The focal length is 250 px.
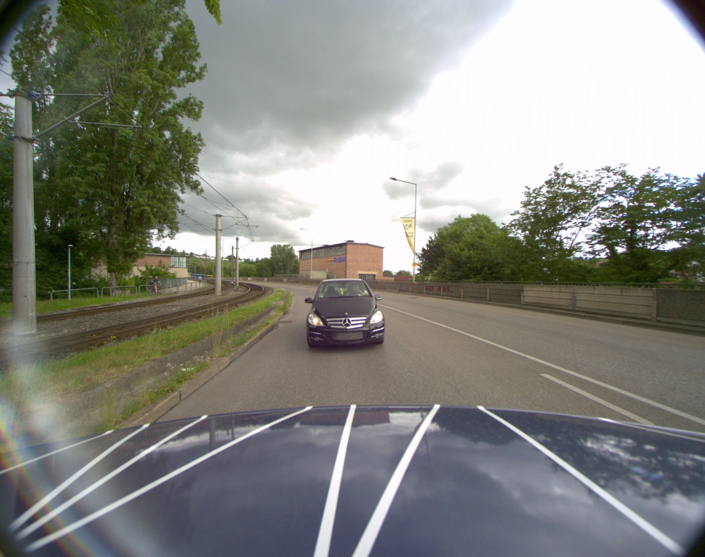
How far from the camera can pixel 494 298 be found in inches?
497

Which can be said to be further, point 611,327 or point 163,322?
point 163,322

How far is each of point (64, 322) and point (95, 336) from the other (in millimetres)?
3314

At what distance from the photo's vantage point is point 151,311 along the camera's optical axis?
12262 mm

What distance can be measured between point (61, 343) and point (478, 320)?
12622 millimetres

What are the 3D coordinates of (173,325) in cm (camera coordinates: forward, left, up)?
(856, 623, -152)

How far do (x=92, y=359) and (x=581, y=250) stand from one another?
24071mm

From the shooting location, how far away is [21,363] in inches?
179

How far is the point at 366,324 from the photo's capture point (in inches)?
204

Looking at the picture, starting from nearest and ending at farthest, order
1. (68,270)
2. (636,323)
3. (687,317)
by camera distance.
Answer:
(687,317) → (636,323) → (68,270)

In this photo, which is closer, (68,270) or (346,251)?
(68,270)

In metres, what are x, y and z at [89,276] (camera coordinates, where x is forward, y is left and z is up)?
(20.68, 22.04, 0.41)

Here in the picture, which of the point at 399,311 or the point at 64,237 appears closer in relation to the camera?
the point at 399,311

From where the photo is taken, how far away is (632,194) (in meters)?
13.0

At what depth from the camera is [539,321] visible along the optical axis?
878 centimetres

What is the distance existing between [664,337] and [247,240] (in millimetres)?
37695

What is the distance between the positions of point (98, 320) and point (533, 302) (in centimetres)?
1753

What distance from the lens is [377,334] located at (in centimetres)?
527

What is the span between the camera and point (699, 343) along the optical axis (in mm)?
5599

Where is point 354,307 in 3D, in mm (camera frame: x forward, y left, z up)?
(5788, -8, -614)

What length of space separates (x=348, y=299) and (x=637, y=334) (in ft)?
25.6

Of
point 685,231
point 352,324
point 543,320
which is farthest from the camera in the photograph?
point 685,231

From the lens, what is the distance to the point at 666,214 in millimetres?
11596
